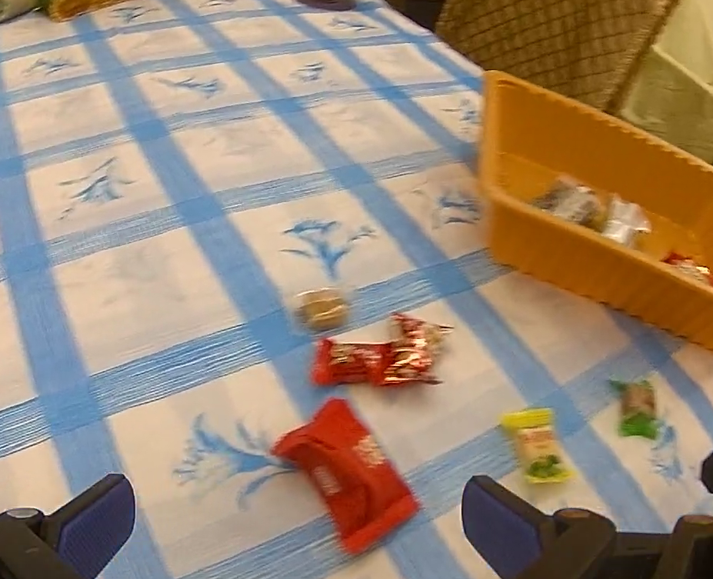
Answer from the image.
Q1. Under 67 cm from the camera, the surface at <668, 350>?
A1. yes

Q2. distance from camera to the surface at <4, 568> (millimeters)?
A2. 67 mm

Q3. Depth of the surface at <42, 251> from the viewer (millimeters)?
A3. 317 mm

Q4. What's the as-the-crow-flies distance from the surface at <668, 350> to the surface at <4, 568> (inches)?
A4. 16.6 in

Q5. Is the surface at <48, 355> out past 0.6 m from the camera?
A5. no

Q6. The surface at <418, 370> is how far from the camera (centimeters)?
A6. 29.7 cm

